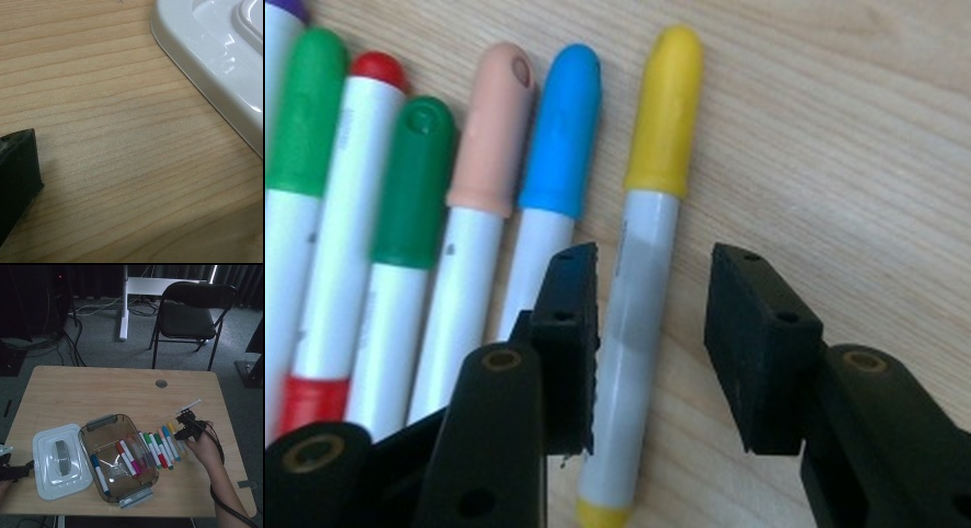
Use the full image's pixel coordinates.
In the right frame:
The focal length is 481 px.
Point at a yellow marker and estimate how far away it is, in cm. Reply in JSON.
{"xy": [636, 274], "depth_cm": 12.7}
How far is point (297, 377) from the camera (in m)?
0.125
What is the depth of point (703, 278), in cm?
13.8
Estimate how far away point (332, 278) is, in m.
0.127
